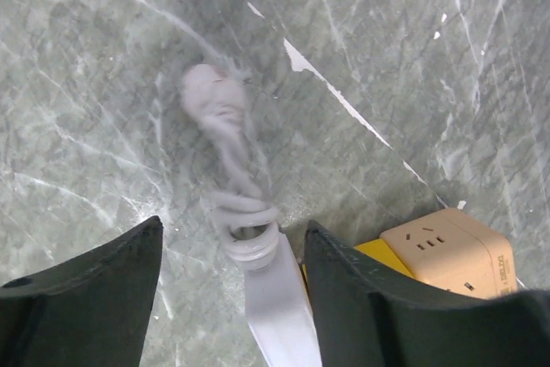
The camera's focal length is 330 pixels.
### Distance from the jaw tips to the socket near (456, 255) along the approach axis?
0.9 cm.

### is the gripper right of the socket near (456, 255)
No.

